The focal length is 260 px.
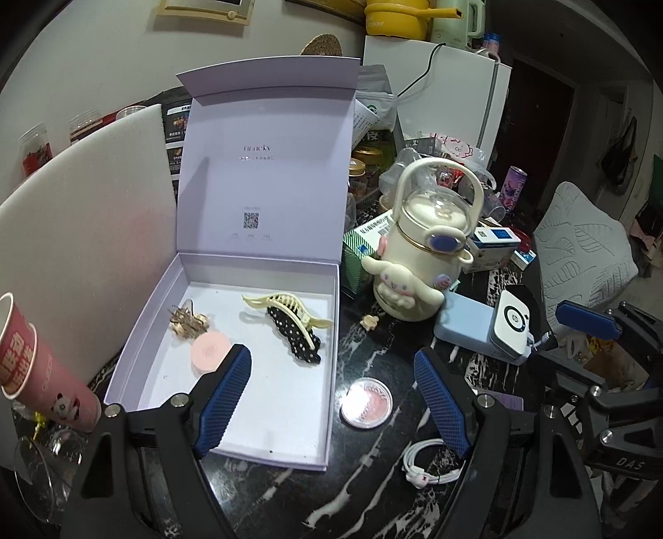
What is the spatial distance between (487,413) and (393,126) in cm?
49.7

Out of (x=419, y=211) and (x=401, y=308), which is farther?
(x=401, y=308)

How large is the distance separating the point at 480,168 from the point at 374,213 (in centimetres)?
40.9

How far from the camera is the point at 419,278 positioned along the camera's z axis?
25.0cm

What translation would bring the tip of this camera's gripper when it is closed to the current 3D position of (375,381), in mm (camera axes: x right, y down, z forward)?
(48, 73, 123)

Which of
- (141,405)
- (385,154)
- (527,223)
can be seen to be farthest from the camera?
(527,223)

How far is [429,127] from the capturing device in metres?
0.707

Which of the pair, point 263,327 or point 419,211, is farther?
point 263,327

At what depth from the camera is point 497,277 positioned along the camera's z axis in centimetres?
40.2

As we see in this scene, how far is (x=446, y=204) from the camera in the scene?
9.18 inches

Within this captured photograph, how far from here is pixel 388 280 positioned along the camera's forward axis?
0.263 meters

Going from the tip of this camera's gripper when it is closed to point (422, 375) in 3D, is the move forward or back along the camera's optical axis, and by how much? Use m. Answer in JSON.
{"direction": "back", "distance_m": 0.032}

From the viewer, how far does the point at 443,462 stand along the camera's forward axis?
0.641 feet

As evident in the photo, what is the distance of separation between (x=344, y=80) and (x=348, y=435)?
0.392 metres

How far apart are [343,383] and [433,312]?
0.144 m

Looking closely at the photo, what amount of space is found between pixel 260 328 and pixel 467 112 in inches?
33.90

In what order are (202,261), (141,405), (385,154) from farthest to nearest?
(385,154) → (202,261) → (141,405)

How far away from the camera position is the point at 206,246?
30.1cm

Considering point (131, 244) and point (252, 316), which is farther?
point (252, 316)

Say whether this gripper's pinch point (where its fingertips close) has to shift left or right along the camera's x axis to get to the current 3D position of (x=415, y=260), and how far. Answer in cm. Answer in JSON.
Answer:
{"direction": "right", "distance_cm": 8.7}

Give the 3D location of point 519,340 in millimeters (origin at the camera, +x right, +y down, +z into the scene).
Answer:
(239, 75, 251)

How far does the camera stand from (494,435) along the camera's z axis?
0.171 feet

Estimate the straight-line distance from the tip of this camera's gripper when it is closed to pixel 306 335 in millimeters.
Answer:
129

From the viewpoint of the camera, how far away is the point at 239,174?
27.7 cm

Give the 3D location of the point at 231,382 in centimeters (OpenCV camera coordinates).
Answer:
(-3.8, 3.9, 8.6)

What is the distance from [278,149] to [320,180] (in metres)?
0.065

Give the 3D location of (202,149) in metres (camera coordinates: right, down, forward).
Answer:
(-0.165, -0.170, 0.268)
